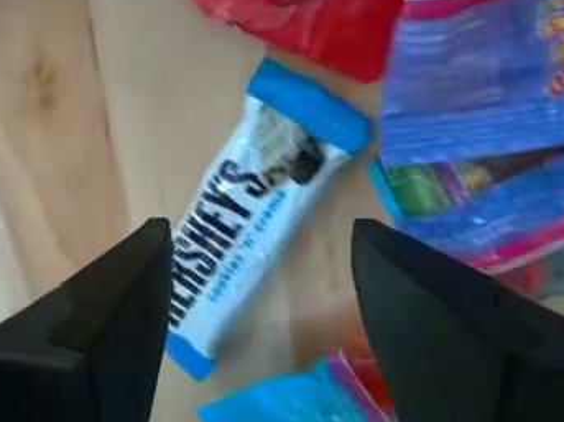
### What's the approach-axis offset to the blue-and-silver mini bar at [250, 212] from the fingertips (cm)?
3.2

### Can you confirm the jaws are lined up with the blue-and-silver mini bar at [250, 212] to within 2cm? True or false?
True.

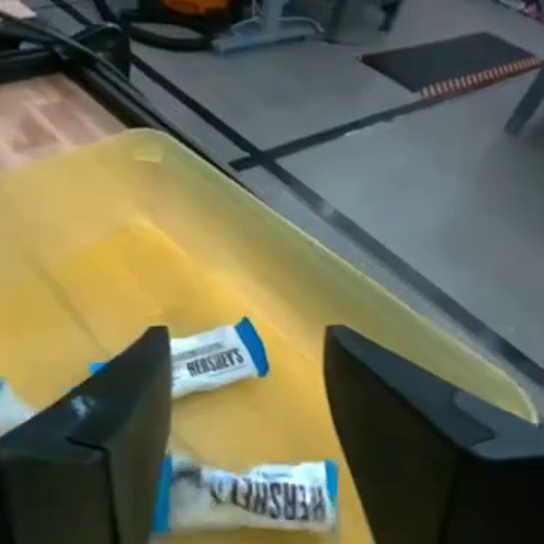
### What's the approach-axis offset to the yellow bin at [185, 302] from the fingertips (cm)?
17.2

